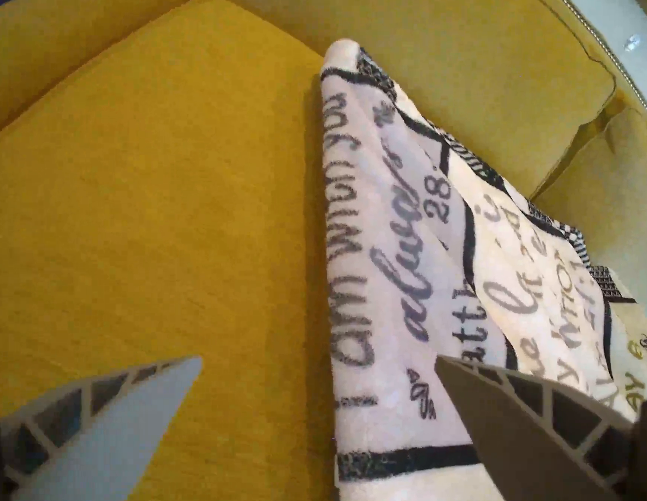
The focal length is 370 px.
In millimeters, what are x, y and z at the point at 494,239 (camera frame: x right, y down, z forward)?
(155, -10, 322)

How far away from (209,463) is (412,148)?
25.9cm

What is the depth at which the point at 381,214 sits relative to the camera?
23.7cm

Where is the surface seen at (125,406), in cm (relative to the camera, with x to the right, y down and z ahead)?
(-4.3, 3.4, 7.3)

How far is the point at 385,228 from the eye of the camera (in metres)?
0.235

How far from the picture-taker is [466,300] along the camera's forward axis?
9.44 inches

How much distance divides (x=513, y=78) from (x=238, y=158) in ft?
1.478

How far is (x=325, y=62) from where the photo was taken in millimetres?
312

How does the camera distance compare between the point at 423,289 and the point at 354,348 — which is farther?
the point at 423,289

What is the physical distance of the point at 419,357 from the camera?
0.204m

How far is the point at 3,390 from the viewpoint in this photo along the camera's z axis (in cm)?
12.1

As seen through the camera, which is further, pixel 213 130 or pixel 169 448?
pixel 213 130

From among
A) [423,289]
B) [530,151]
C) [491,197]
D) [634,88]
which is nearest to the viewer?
[423,289]

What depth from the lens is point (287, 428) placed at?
0.172m

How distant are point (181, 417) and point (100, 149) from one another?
0.535ft

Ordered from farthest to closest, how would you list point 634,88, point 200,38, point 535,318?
point 634,88 → point 200,38 → point 535,318

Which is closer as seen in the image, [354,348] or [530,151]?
[354,348]

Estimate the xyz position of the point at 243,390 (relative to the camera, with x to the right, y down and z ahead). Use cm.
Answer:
(-3.9, 6.8, 17.1)

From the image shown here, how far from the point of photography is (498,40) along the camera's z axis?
1.538 feet

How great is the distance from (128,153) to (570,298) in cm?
45.2

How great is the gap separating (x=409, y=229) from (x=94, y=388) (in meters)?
0.207

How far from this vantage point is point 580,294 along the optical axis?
1.368 ft

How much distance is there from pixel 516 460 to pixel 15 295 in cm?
19.6
